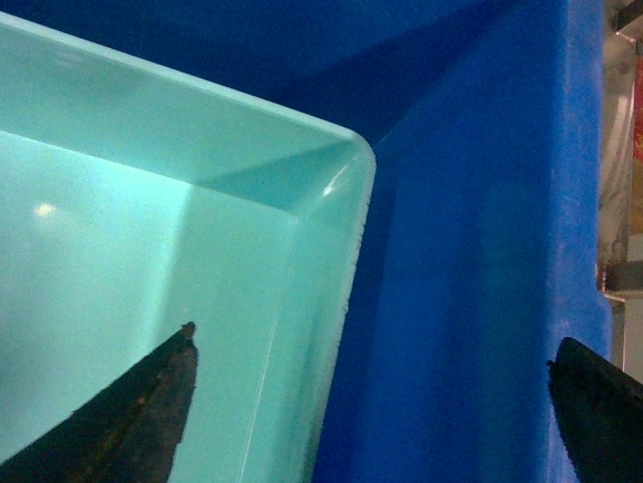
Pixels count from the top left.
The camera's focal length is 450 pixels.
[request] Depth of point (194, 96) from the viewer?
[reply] approx. 16.0 centimeters
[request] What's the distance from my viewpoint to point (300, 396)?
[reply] approx. 17.9 centimeters
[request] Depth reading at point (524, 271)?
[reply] approx. 12.1 centimeters
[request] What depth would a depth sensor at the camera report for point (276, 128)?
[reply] approx. 17.2 centimeters
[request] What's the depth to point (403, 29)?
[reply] approx. 16.6 centimeters
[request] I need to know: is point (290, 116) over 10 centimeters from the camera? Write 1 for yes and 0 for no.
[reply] 1
